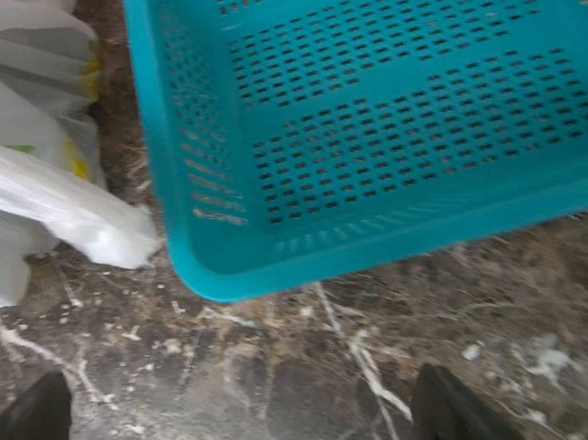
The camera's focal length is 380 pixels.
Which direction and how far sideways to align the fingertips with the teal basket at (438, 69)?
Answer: Right by 15.6 cm.
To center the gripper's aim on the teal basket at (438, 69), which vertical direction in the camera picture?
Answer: Up.
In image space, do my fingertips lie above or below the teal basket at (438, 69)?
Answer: Below.
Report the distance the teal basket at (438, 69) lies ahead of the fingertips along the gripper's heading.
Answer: Approx. 25.3 cm.
